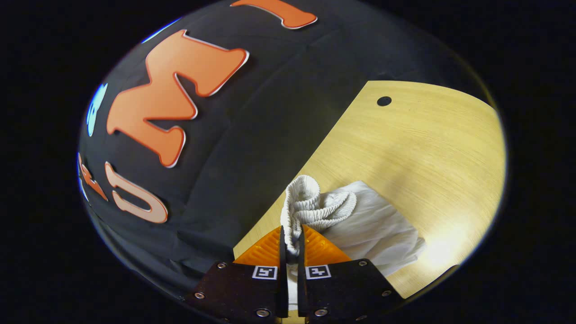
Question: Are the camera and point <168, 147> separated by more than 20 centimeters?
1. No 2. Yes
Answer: 2

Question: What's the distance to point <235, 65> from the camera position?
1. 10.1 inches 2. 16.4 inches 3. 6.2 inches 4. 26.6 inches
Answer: 1

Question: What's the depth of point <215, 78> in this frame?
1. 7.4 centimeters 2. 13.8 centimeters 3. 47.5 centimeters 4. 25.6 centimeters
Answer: 4

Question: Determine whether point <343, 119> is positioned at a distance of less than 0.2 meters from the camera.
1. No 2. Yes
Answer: 1

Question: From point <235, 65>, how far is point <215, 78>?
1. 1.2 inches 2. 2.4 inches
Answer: 2

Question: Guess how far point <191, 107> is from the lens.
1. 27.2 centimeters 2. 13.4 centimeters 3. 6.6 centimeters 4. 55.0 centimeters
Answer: 1

